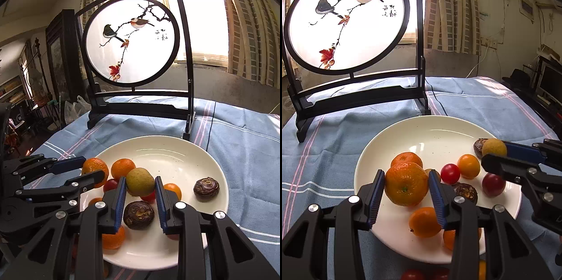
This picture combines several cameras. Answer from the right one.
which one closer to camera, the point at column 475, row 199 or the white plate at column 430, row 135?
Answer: the point at column 475, row 199
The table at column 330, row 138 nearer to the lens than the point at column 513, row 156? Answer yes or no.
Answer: no
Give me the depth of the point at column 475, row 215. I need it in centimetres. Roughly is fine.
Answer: around 6 cm
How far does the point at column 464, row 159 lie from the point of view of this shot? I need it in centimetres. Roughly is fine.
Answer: around 20 cm
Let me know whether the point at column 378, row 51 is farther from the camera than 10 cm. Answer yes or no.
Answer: yes
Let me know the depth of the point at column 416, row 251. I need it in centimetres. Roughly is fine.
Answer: around 11 cm
